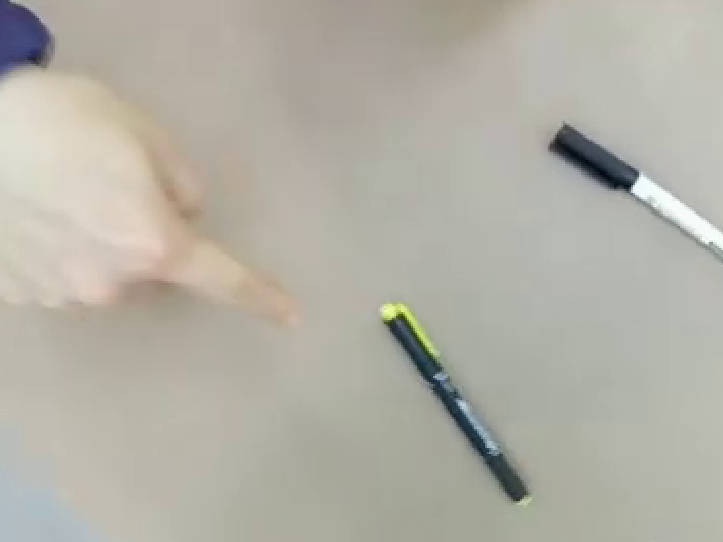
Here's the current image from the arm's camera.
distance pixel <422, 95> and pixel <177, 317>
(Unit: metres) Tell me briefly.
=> Taking depth into account, pixel <422, 95> and pixel <177, 317> are 0.188 metres apart.
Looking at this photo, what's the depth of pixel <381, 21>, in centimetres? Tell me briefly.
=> The camera is separated from pixel <381, 21> by 41.2 centimetres.
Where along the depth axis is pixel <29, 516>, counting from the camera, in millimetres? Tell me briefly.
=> From the viewpoint of this photo, pixel <29, 516> is 1361 millimetres away.
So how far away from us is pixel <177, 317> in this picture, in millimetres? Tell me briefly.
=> Pixel <177, 317> lies at roughly 422 millimetres from the camera.
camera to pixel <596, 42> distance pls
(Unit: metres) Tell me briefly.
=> In this image, the depth of pixel <596, 42> is roughly 0.397 metres.
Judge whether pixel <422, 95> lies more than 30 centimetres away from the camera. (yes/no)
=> Yes
